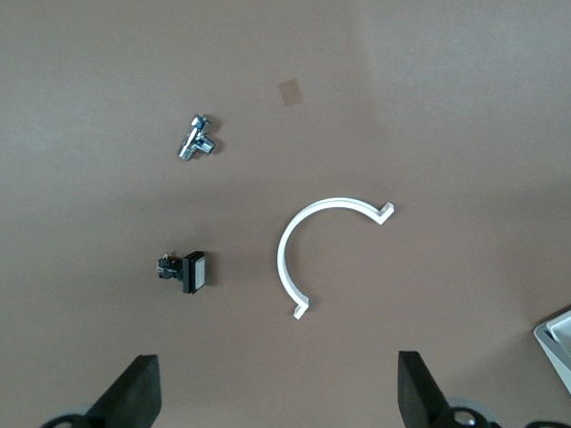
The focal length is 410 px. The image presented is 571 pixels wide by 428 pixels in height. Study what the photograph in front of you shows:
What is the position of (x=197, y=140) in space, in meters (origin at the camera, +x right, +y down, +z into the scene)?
(-0.110, -0.093, 0.513)

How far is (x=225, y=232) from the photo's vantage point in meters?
0.551

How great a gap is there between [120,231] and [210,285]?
0.475 ft

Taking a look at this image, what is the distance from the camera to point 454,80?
479 millimetres

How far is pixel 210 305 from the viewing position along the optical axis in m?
0.578

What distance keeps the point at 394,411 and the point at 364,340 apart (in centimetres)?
12.7

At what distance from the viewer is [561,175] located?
1.614 feet

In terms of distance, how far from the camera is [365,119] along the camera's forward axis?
0.500 m

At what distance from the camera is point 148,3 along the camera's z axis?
494 millimetres

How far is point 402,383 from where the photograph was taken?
0.140m

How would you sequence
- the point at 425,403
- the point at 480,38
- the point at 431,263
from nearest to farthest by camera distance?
the point at 425,403, the point at 480,38, the point at 431,263

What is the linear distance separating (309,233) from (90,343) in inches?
14.48

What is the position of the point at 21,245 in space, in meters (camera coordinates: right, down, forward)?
(-0.372, 0.044, 0.585)

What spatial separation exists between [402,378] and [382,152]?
40.1cm

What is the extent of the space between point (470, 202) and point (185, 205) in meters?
0.375

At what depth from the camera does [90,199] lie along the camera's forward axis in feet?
1.835

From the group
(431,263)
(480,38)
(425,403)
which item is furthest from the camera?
(431,263)

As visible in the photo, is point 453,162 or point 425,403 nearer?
point 425,403

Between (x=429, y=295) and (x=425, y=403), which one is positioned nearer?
(x=425, y=403)

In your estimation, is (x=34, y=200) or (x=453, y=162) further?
(x=34, y=200)

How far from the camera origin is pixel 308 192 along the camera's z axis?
0.528 metres

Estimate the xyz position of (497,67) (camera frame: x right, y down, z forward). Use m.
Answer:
(0.257, -0.178, 0.471)

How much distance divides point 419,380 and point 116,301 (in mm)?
551
